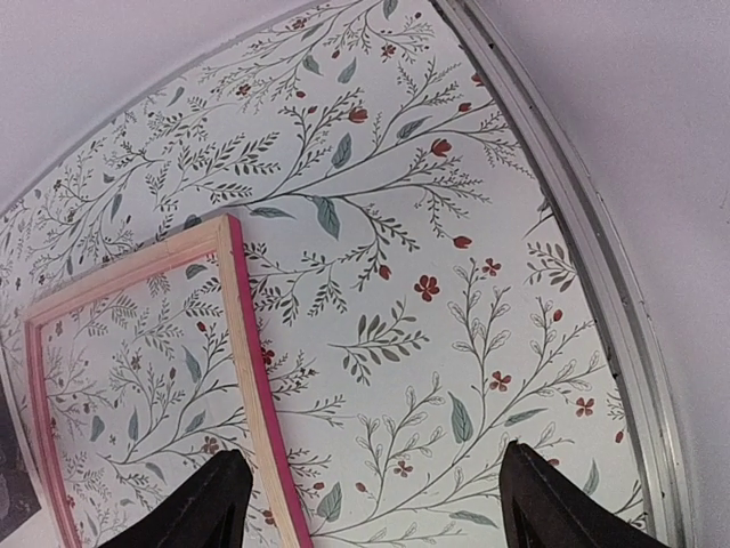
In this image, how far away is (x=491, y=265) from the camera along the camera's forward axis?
0.826 ft

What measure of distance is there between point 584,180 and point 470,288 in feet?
0.404

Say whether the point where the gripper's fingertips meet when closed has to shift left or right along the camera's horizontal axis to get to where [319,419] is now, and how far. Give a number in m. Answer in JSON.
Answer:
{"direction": "left", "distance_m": 0.034}

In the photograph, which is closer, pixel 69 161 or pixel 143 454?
pixel 143 454

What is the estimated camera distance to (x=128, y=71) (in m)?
0.354

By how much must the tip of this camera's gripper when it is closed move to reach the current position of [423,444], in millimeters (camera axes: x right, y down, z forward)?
(36, 62, 145)

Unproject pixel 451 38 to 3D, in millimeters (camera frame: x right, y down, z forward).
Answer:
(74, -205, 295)

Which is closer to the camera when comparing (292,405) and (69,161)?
(292,405)

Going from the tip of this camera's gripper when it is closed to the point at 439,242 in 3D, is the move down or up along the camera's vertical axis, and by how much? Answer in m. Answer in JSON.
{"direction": "up", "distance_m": 0.072}

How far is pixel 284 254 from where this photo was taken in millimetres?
288

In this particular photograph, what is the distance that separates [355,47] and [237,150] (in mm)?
142

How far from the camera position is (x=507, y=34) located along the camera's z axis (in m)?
0.303

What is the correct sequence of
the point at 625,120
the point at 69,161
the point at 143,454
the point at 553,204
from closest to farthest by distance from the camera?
1. the point at 625,120
2. the point at 553,204
3. the point at 143,454
4. the point at 69,161

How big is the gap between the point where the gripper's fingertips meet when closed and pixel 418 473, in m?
0.167

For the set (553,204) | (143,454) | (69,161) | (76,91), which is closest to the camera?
(553,204)

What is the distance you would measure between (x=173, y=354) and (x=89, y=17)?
352 millimetres

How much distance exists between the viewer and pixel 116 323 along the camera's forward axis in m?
0.317

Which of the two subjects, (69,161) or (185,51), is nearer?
(185,51)

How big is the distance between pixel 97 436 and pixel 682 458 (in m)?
0.500

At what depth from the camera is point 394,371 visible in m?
0.253

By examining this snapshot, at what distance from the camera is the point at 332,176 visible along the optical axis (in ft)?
0.957

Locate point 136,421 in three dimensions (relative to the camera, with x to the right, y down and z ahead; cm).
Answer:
(-20.9, 13.5, 29.2)

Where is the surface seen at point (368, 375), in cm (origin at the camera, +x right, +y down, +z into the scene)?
(0.1, 6.9, 25.6)

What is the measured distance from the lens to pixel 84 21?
10.54 inches

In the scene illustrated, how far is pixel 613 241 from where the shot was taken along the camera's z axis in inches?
9.38

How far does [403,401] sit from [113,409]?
274 millimetres

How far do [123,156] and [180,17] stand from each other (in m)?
0.165
